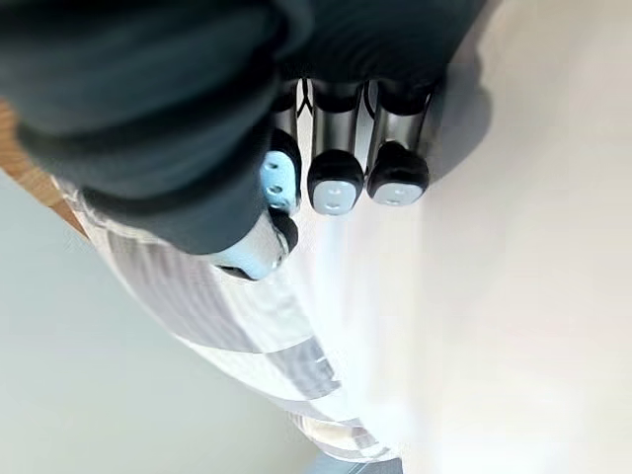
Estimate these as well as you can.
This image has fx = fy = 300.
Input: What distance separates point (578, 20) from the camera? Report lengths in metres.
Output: ~0.070 m.
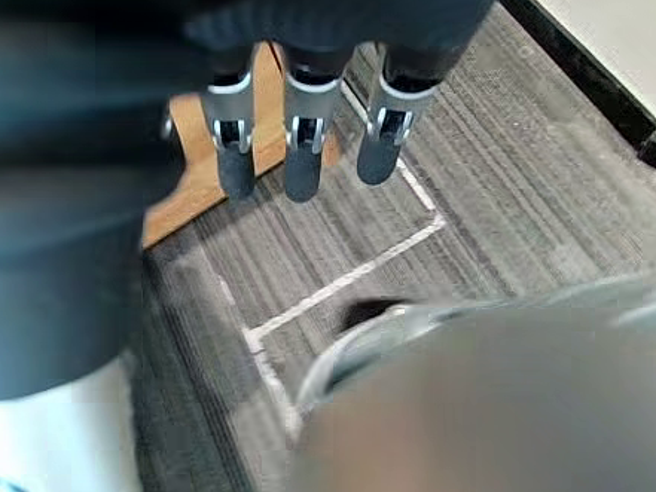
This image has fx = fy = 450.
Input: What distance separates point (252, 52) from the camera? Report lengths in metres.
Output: ~0.133 m.
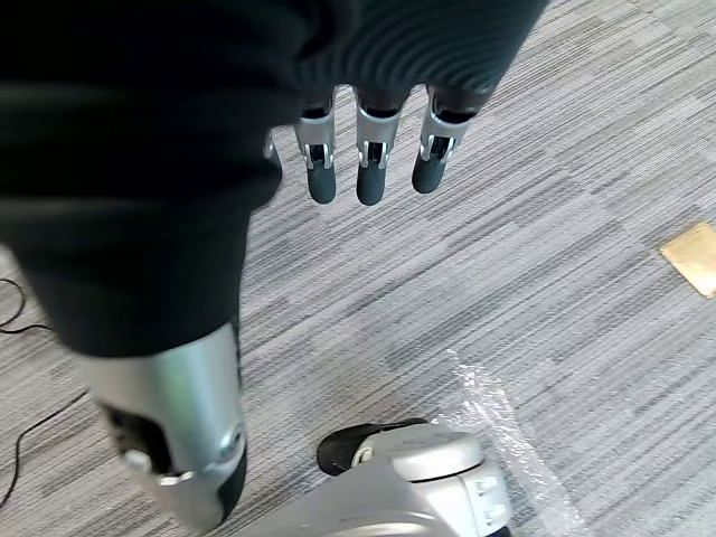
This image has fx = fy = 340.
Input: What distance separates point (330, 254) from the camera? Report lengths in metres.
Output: ~0.588 m.
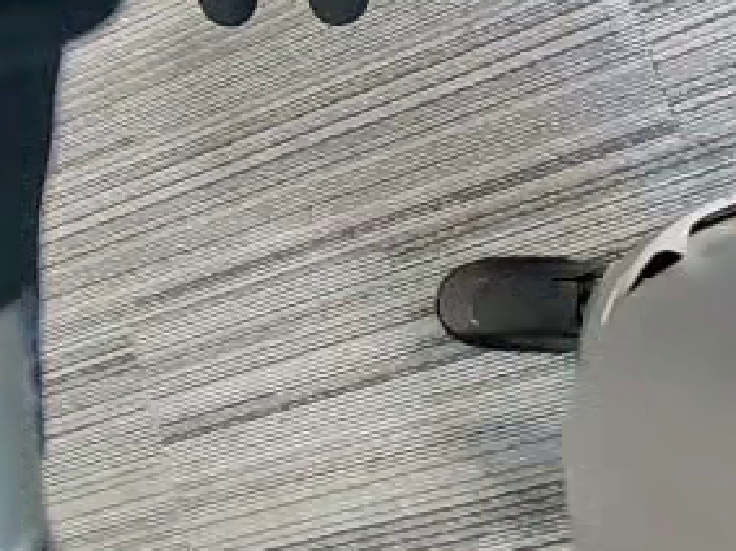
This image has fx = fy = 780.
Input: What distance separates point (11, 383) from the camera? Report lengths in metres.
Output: ~0.069 m.
